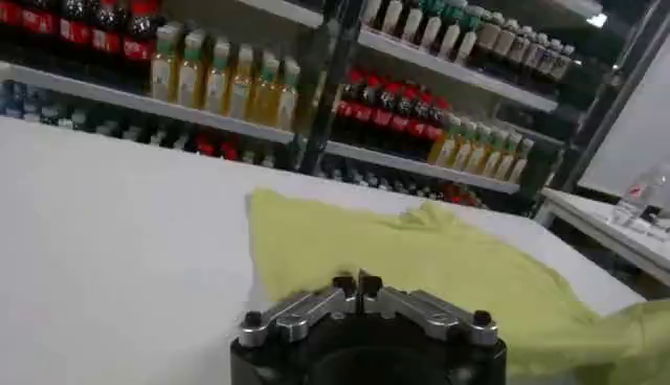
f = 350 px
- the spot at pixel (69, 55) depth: 90.4 centimetres
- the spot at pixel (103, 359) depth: 23.6 centimetres
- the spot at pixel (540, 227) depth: 82.6 centimetres
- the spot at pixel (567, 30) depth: 142.9 centimetres
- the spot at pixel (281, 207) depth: 50.1 centimetres
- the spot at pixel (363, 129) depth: 119.8 centimetres
